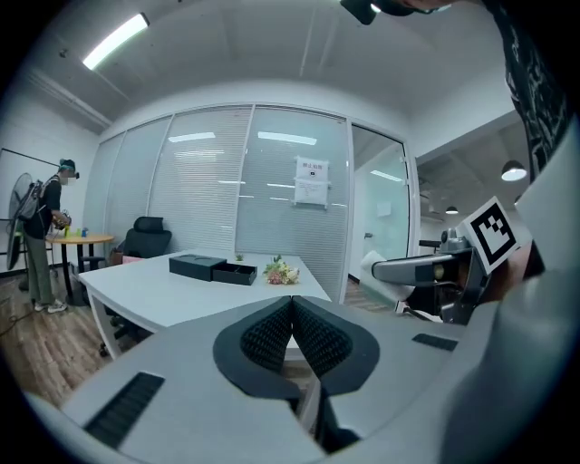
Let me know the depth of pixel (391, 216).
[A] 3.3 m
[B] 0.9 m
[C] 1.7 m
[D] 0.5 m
C
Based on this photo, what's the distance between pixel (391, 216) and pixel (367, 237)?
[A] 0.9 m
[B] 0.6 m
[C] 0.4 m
B
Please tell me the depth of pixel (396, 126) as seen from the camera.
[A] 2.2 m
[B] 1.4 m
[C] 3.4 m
B
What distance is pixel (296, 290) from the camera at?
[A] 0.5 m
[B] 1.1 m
A
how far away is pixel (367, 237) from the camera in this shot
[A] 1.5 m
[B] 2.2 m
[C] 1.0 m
B
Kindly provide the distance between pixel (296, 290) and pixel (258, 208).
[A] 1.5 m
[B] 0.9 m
B
